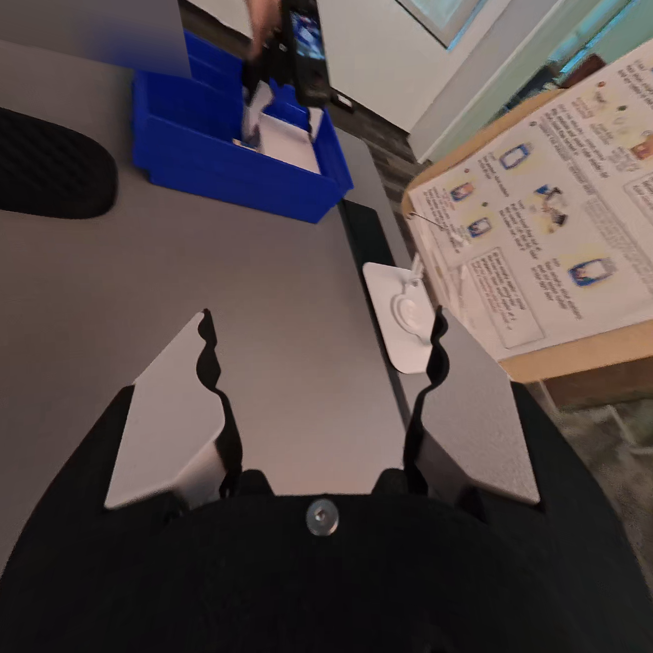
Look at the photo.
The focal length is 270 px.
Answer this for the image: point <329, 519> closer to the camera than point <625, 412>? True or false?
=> true
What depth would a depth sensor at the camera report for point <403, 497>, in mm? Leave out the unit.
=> 53
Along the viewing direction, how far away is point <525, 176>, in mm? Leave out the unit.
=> 344
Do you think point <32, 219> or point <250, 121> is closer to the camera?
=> point <32, 219>
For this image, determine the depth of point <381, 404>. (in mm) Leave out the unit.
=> 418
